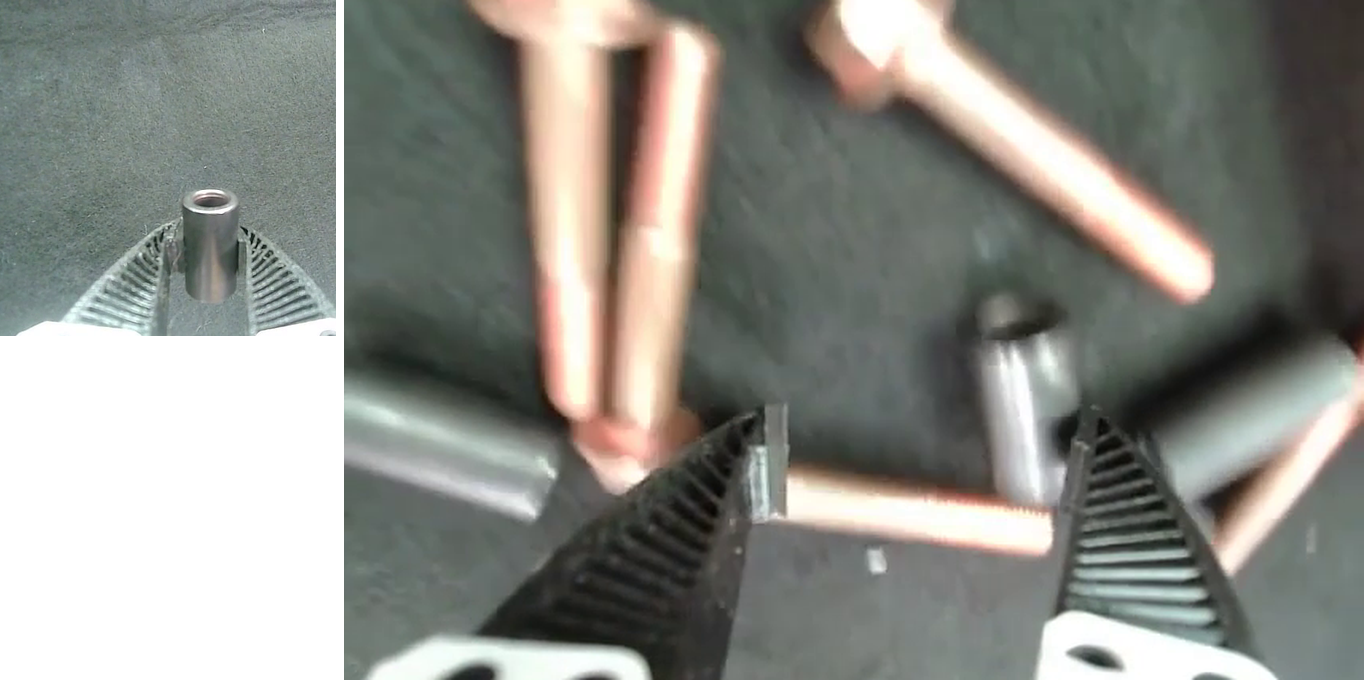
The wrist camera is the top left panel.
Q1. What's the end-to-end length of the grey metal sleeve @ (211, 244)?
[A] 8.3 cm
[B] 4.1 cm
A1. [B] 4.1 cm

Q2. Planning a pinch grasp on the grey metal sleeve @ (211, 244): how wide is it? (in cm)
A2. 1.9 cm

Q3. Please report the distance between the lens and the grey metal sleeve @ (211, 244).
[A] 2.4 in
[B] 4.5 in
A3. [B] 4.5 in

